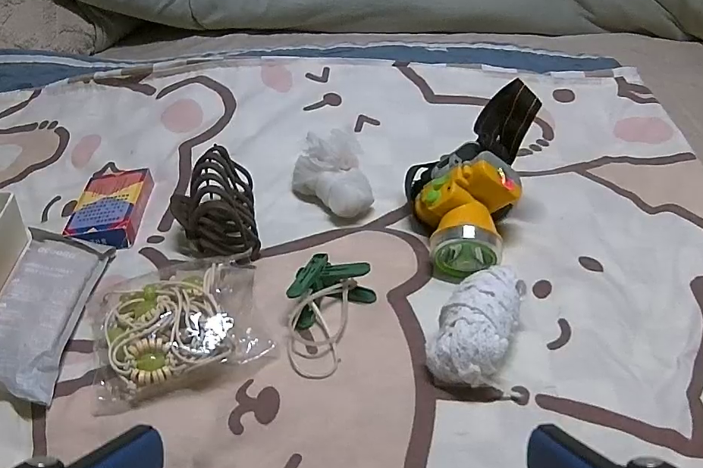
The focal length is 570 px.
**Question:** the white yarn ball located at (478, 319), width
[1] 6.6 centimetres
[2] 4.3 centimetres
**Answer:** [2] 4.3 centimetres

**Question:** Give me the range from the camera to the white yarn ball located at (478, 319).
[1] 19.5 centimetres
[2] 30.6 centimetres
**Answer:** [2] 30.6 centimetres

